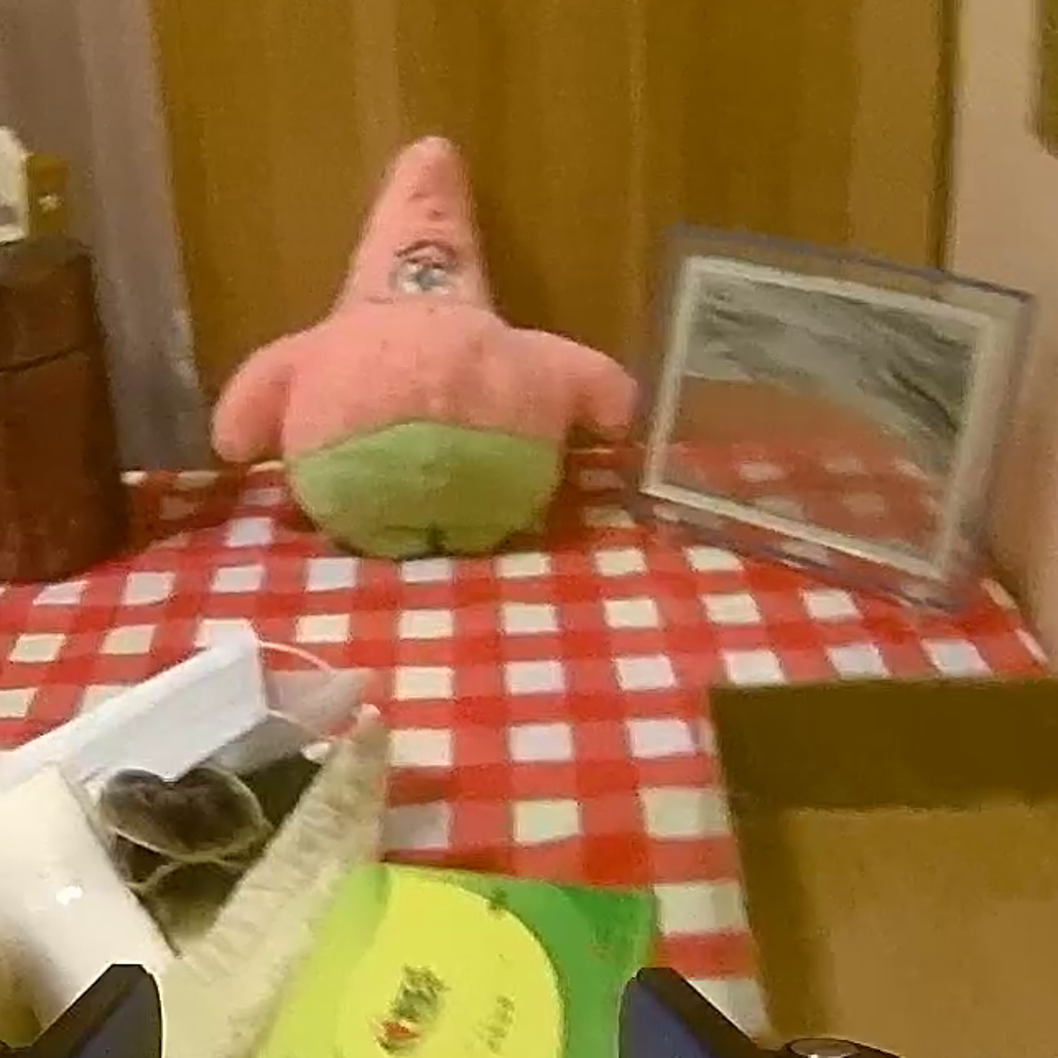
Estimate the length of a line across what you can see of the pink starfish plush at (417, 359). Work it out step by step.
Physical size ≈ 16.3 cm
Endpoints: (337, 300), (560, 466)
Apparent size = √((560 - 337)² + (466 - 300)²) = 278 px
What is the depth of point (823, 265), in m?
0.614
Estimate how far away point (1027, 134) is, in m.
0.564
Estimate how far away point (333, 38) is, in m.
0.687
